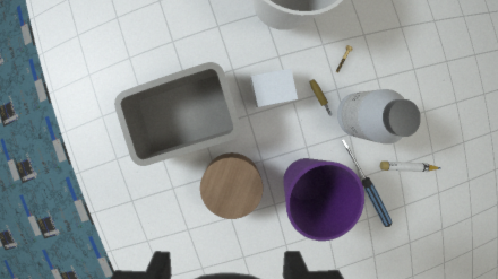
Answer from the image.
(1) tell me up or down in the wrist image to point at the plug located at (319, 95)
Reply in plain English.
Solution: It's up.
(2) up/down in my cam frame to face the bin located at (177, 114)
Reply in plain English.
Solution: Move up in the image.
(3) Between the cup located at (323, 198) and the screwdriver located at (371, 192), which sits closer to the tool tip? Reply in plain English.
Solution: The cup, it's closer.
